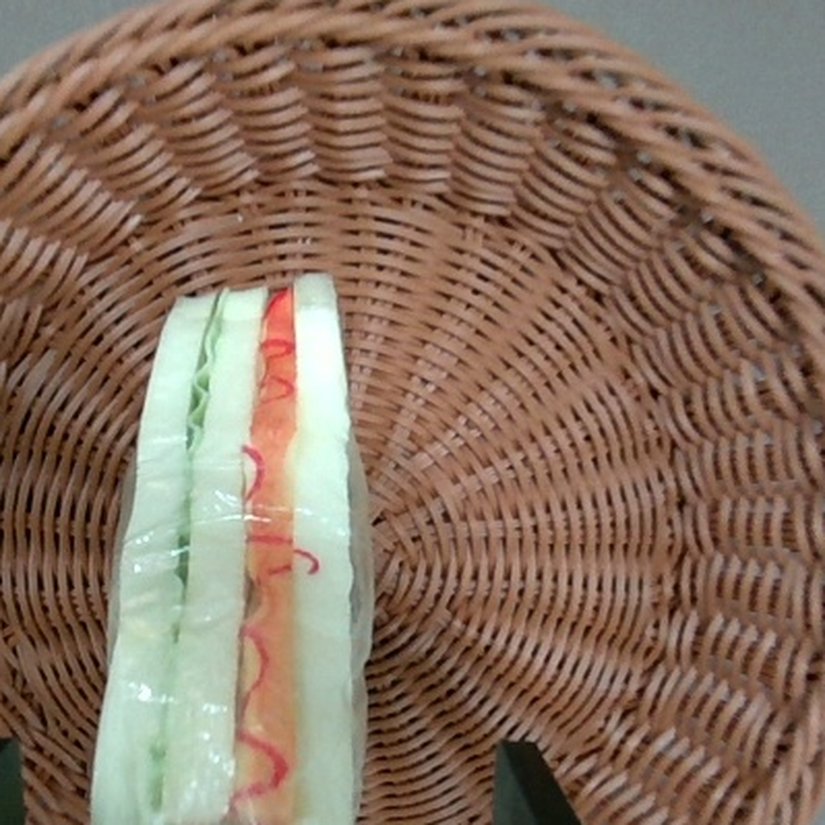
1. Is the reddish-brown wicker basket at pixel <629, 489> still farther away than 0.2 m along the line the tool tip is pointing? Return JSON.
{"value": false}
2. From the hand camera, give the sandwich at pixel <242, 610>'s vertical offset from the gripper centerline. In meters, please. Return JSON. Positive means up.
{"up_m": 0.031}
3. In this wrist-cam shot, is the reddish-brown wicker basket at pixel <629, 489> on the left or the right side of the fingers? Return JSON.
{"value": "right"}
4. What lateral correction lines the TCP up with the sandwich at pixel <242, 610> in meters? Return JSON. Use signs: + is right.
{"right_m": -0.004}
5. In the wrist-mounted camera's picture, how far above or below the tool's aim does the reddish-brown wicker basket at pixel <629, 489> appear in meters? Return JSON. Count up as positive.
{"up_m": 0.041}
